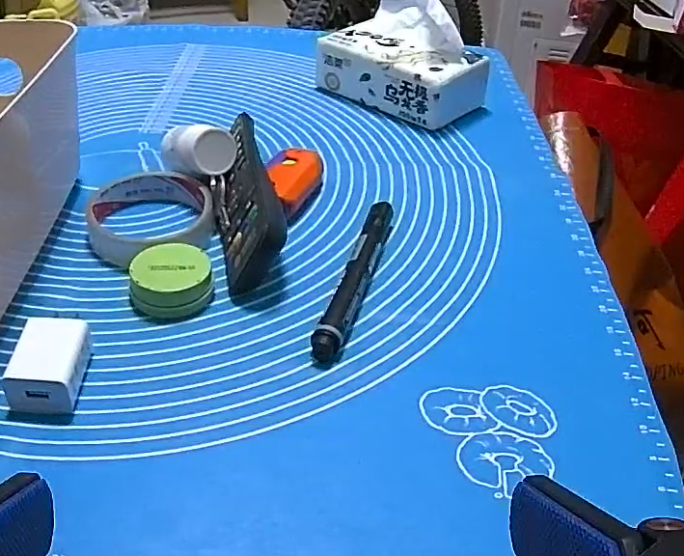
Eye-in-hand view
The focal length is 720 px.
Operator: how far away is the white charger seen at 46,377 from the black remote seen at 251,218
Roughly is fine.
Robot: Roughly 6 inches in a straight line.
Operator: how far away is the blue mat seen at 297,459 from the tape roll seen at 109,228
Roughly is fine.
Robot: Roughly 9 inches in a straight line.
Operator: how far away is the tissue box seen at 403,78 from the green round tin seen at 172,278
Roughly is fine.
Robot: Roughly 12 inches in a straight line.
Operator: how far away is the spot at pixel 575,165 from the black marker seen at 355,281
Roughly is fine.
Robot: Roughly 21 inches in a straight line.
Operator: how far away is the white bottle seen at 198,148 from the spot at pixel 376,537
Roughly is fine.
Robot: Roughly 11 inches in a straight line.
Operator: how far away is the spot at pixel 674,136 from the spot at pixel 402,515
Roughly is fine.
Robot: Roughly 43 inches in a straight line.
